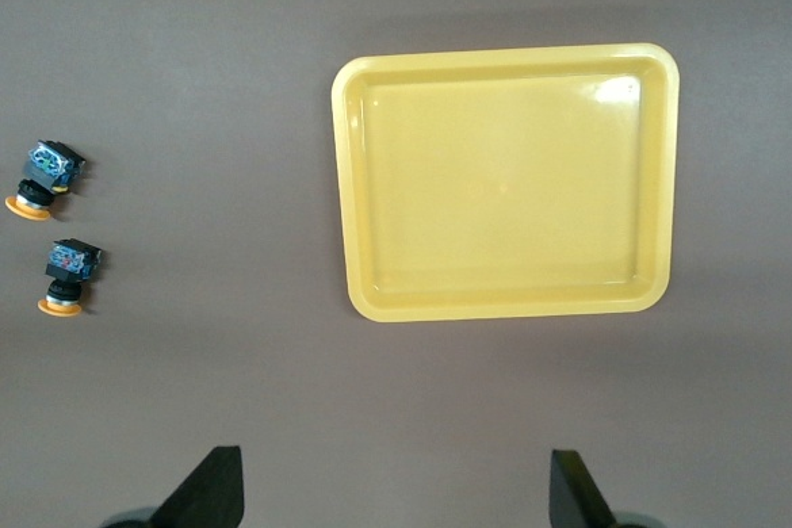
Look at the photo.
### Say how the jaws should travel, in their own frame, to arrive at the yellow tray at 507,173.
right 8.7 centimetres, up 11.4 centimetres, forward 39.4 centimetres

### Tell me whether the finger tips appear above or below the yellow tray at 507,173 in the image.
below

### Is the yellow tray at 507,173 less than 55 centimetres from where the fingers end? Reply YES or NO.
YES

